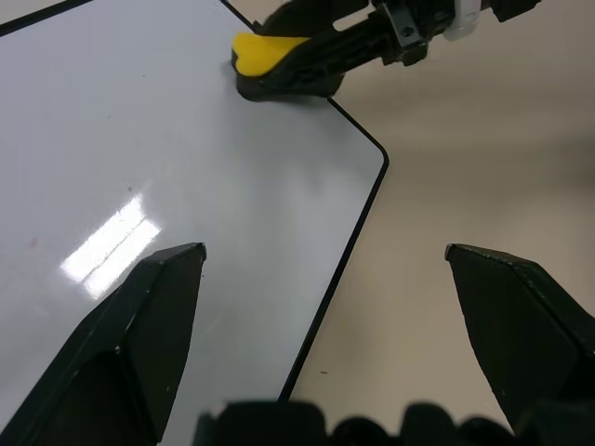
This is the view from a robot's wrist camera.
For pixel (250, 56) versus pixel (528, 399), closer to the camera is pixel (528, 399).
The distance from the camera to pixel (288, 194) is 21.4 cm.
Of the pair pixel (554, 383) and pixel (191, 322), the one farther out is pixel (191, 322).
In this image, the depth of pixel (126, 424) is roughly 6.3 cm.
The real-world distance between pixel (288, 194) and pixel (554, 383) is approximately 16.5 cm.
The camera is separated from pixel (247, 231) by 19.4 cm.
